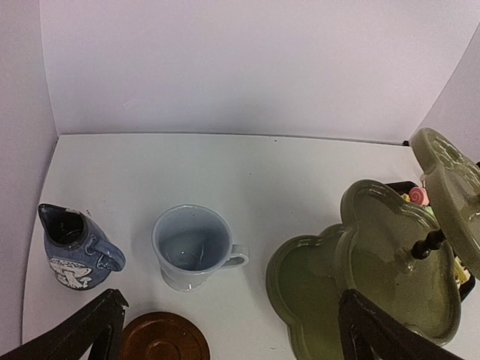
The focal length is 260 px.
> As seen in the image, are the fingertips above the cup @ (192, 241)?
No.
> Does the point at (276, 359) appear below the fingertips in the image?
Yes.
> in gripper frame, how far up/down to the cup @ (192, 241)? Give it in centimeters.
It's 12.3 centimeters down.
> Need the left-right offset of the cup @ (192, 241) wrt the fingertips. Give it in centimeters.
Roughly 5.2 centimeters to the left.
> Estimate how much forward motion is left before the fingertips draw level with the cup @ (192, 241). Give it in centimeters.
Approx. 18.8 centimeters.
